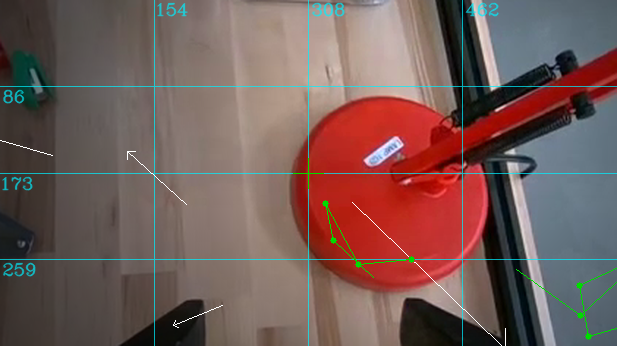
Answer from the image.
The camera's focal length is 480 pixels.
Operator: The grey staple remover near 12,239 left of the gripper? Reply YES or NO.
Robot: YES.
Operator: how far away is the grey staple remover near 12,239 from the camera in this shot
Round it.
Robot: Seen from the camera, the grey staple remover near 12,239 lies at a depth of 31 cm.
